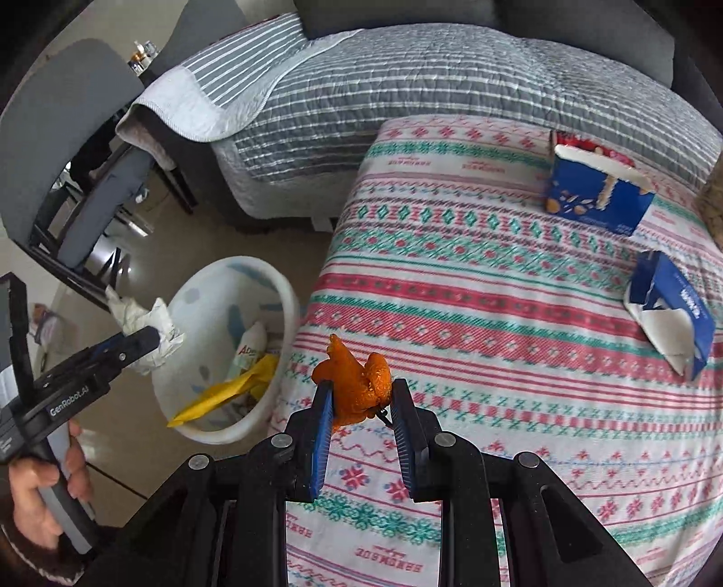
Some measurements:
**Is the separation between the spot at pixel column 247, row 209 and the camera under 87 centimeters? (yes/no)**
yes

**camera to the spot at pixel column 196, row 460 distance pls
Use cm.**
6.1 centimeters

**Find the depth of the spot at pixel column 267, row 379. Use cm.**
22.3 centimeters

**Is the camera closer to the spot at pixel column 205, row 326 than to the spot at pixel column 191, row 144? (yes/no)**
yes

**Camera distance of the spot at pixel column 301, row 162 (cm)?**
39.9 centimeters

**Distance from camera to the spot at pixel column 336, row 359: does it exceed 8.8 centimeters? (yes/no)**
yes

